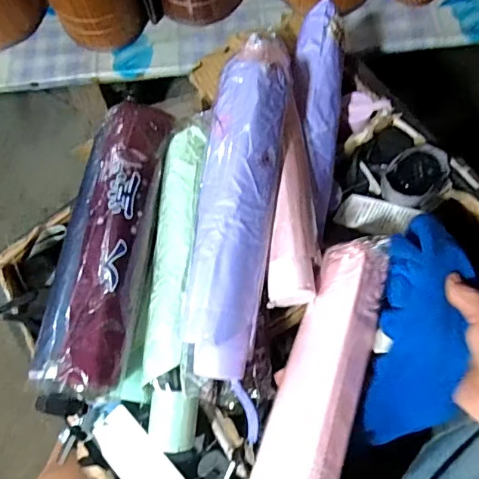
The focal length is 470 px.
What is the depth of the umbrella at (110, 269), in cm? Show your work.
Opposite edges: (145, 105), (69, 394)
True size: about 25.3 cm
Size in the image = sqrt((145 - 69)^2 + (394 - 105)^2) = 299 px
Distance = focal length * true size / size in the image = 470 * 25.3 / 299 = 39.8 cm
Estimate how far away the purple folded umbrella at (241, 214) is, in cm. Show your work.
Opposite edges: (281, 58), (249, 441)
True size: about 32.3 cm
Size in the image = sqrt((281 - 249)^2 + (441 - 58)^2) = 384 px
Distance = focal length * true size / size in the image = 470 * 32.3 / 384 = 39.5 cm
